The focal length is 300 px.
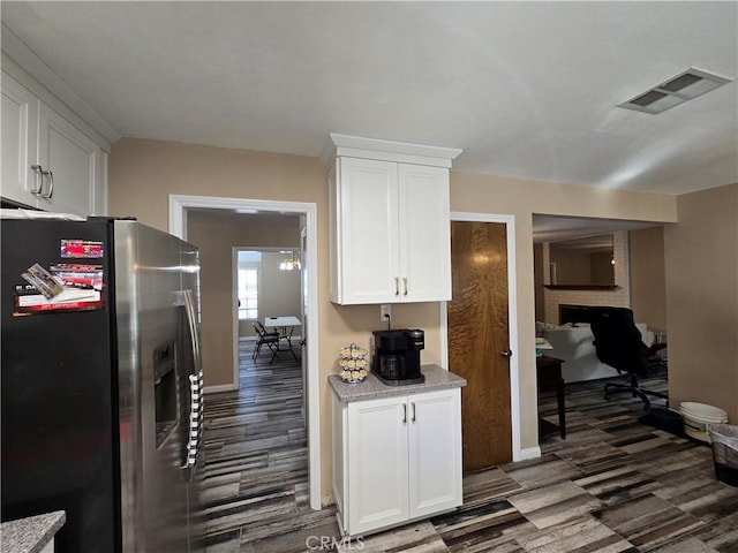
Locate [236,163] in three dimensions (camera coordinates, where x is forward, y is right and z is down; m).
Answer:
(2.15, -0.93, -0.80)

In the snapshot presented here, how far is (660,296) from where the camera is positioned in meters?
5.13

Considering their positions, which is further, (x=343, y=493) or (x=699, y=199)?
(x=699, y=199)

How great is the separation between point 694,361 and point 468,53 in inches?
164

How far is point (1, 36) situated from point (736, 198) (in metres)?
5.26

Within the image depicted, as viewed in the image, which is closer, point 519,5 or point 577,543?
point 519,5

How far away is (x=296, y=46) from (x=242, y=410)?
13.2 ft

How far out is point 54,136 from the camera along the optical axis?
57.1 inches

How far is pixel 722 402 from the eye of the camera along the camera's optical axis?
306 cm

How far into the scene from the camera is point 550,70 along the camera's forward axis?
4.48 feet

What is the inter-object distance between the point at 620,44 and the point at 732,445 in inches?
126

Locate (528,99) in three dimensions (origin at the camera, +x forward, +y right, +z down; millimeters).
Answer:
(1589, 833, -923)

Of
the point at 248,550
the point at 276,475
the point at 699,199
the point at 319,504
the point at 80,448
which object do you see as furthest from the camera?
the point at 699,199

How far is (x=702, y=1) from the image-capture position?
1039 millimetres

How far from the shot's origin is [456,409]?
209 cm

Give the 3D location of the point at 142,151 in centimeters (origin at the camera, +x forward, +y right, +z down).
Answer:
(199, -148, -82)

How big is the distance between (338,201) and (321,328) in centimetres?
94

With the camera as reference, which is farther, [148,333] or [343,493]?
[343,493]

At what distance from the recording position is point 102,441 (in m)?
1.01

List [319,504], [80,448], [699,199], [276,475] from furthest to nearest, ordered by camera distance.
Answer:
[699,199] → [276,475] → [319,504] → [80,448]

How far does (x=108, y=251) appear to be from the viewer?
1.04 metres

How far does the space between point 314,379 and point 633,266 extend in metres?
6.17

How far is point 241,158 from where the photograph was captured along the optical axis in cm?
215
